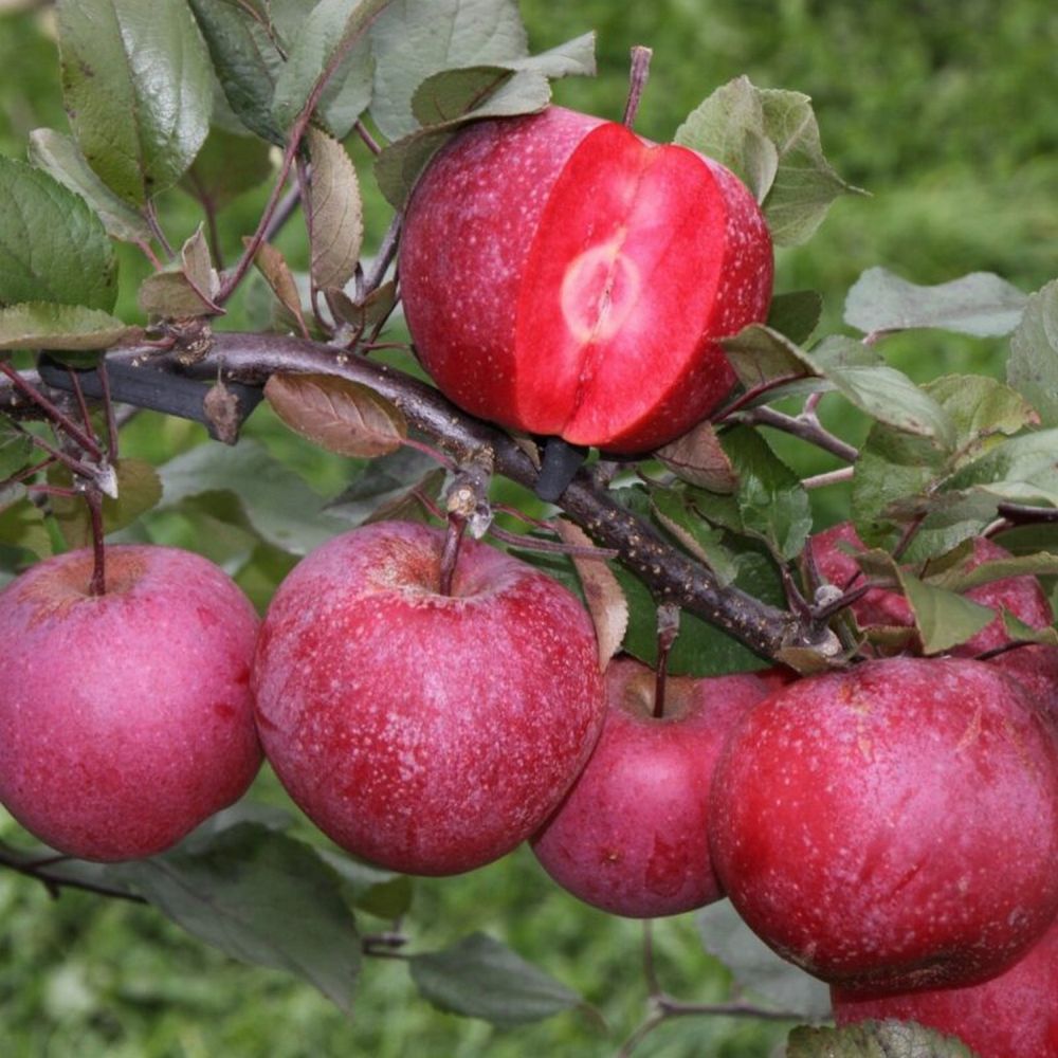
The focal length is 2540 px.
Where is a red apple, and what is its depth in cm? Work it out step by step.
Location: (581, 278)
Opposite edges: (403, 231), (762, 320)
Apparent size = sqrt((762 - 403)**2 + (320 - 231)**2) = 370 px
Real size ~ 7.5 cm
Depth = focal length * real size / apparent size = 2540 * 7.5 / 370 = 51.5 cm
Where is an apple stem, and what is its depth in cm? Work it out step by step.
Location: (664, 652)
Opposite edges: (656, 718), (670, 602)
Apparent size = sqrt((670 - 656)**2 + (718 - 602)**2) = 117 px
Real size ~ 2.6 cm
Depth = focal length * real size / apparent size = 2540 * 2.6 / 117 = 56.4 cm
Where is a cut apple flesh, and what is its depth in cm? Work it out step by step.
Location: (617, 287)
Opposite edges: (576, 442), (655, 147)
Apparent size = sqrt((655 - 576)**2 + (442 - 147)**2) = 305 px
Real size ~ 6.2 cm
Depth = focal length * real size / apparent size = 2540 * 6.2 / 305 = 51.6 cm
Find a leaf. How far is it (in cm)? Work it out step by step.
Location: (258, 904)
Opposite edges: (110, 868), (360, 954)
Apparent size = sqrt((360 - 110)**2 + (954 - 868)**2) = 264 px
Real size ~ 7.0 cm
Depth = focal length * real size / apparent size = 2540 * 7.0 / 264 = 67.3 cm
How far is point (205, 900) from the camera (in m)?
0.68
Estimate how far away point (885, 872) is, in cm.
51.4
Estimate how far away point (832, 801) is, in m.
0.52
